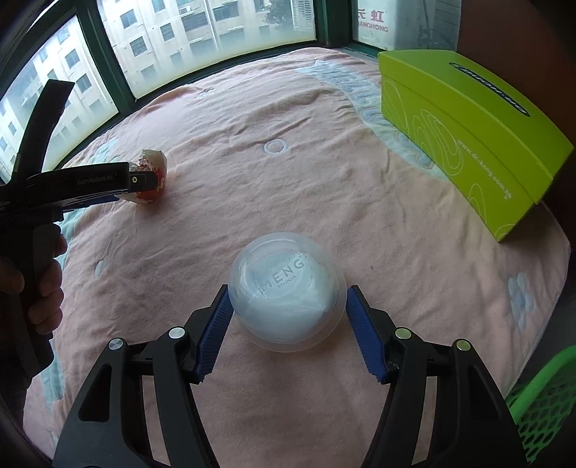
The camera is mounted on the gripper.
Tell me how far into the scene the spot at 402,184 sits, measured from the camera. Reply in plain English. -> The distance from the camera to the spot at 402,184 is 7 inches.
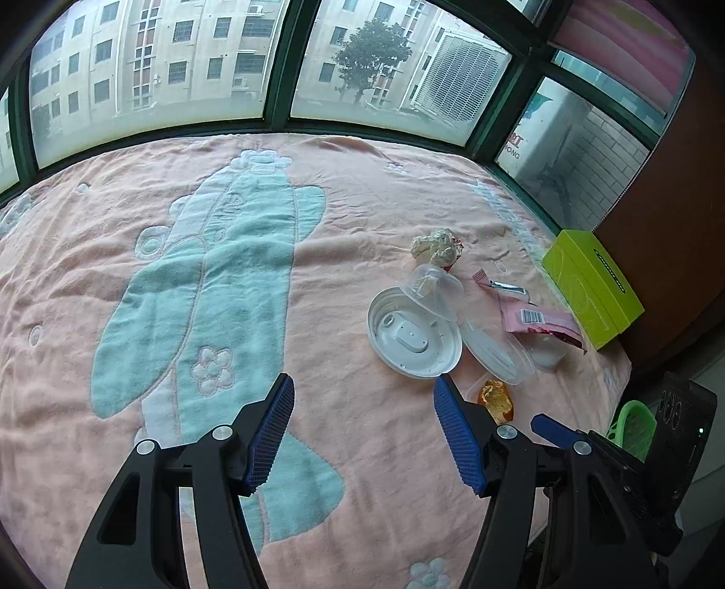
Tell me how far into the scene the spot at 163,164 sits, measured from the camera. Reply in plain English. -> The distance from the camera to the spot at 163,164 is 13 inches.
